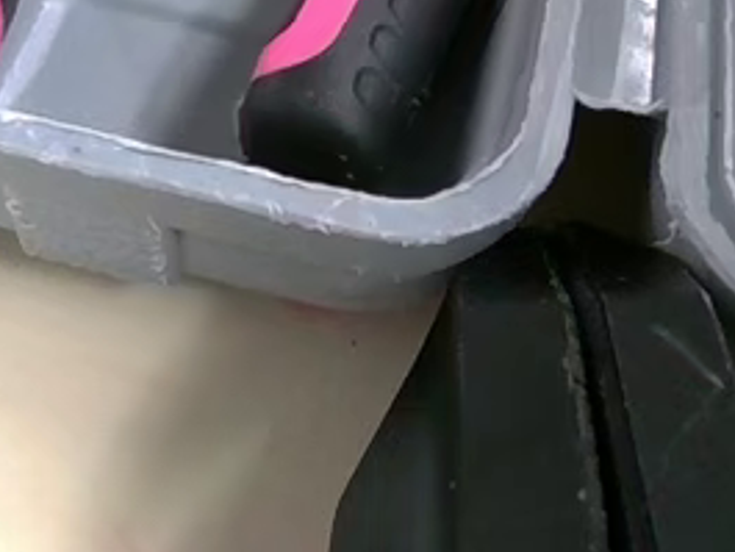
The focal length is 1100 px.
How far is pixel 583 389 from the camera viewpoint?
7.1cm

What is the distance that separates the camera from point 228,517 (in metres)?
0.09

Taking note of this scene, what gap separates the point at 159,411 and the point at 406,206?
3.2cm

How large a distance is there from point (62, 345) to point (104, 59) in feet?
0.08

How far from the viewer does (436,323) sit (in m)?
0.08

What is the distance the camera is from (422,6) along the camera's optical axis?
8.7 centimetres

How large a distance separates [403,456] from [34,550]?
0.112 feet

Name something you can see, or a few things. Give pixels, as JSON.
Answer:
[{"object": "hinge notch", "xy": [594, 173]}]

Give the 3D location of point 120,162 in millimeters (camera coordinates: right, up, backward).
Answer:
(-16, 8, -73)

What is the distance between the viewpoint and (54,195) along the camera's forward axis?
0.253 ft

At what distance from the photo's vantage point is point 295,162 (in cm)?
8.3

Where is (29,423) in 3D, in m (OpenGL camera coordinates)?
(-0.027, -0.012, -0.093)

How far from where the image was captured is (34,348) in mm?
95

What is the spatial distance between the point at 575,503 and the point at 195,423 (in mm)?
41

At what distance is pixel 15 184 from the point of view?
7.7 cm
